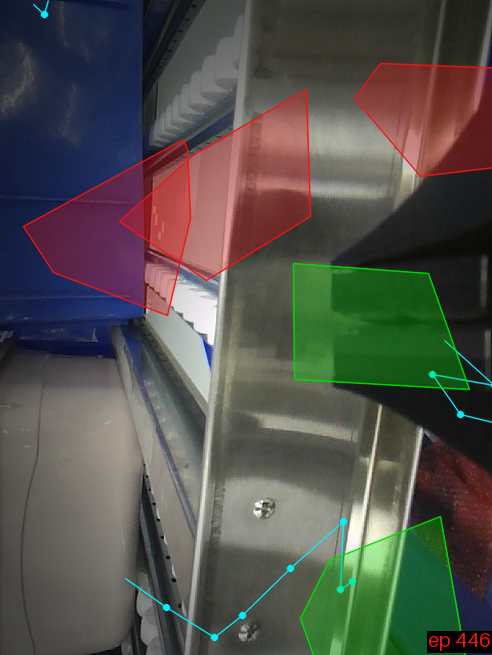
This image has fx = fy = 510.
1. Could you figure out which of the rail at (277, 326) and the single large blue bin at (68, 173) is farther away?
I think the single large blue bin.
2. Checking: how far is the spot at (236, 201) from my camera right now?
The depth is 17.4 centimeters.
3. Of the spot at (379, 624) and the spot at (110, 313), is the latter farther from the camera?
Yep
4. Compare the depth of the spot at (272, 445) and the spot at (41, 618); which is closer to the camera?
Pretty sure it's the spot at (272, 445).
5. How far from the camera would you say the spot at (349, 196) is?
Roughly 18.0 centimeters.
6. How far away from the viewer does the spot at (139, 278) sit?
I'd say 55.9 centimeters.
